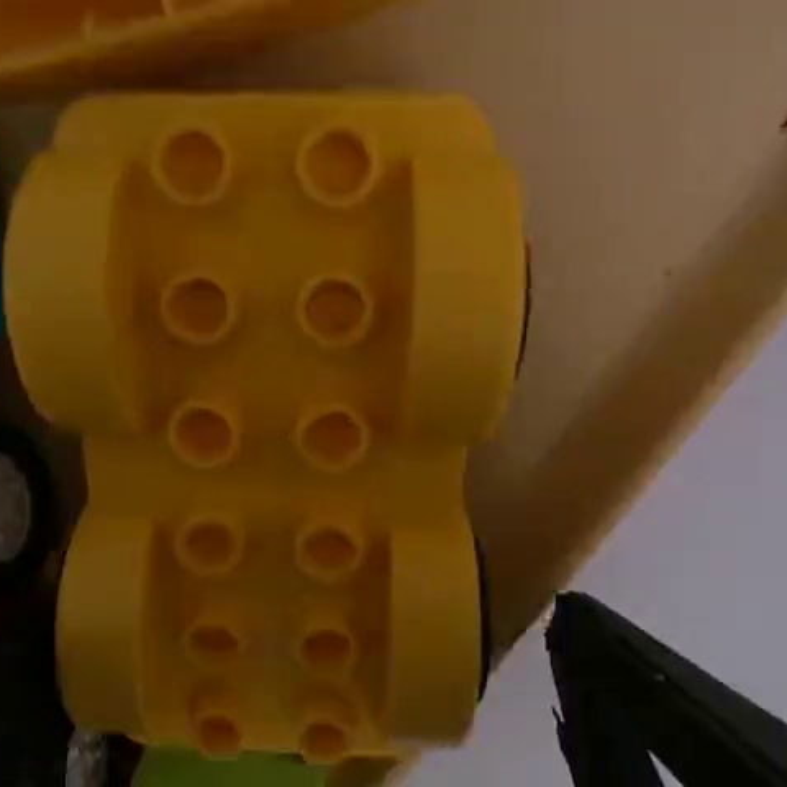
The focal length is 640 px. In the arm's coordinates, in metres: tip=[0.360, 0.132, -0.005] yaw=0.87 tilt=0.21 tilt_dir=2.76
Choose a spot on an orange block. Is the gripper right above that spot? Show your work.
Orange block: pixel (94, 35)
Spot straight below the gripper: (307, 632)
Gap right in the picture: about -0.022 m
Gap up in the picture: about 0.078 m
Picture right, in the arm's axes = (cos(yaw), sin(yaw)) = (cos(0.87), sin(0.87)) = (0.645, 0.764)
Picture up, in the arm's axes = (-sin(yaw), cos(yaw)) = (-0.764, 0.645)
Move = gap right * picture right + gap up * picture up = -0.022 * (0.645, 0.764) + 0.078 * (-0.764, 0.645) = (-0.074, 0.034) m
New position = tip + move = (0.360, 0.132) + (-0.074, 0.034) = (0.286, 0.166) m
Distance to move = sqrt((-0.074)^2 + 0.034^2) = 0.081 m
Lined up (within 0.02 m)? 0.081 >= 0.02, so no
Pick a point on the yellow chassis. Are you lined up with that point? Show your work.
Yellow chassis: pixel (272, 477)
Spot straight below the gripper: (307, 632)
Gap right in the picture: about -0.003 m
Gap up in the picture: about 0.027 m
Picture right, in the arm's axes = (cos(yaw), sin(yaw)) = (cos(0.87), sin(0.87)) = (0.645, 0.764)
Picture up, in the arm's axes = (-sin(yaw), cos(yaw)) = (-0.764, 0.645)
Move = gap right * picture right + gap up * picture up = -0.003 * (0.645, 0.764) + 0.027 * (-0.764, 0.645) = (-0.023, 0.015) m
New position = tip + move = (0.360, 0.132) + (-0.023, 0.015) = (0.337, 0.147) m
Distance to move = sqrt((-0.023)^2 + 0.015^2) = 0.027 m
Lined up (within 0.02 m)? 0.027 >= 0.02, so no
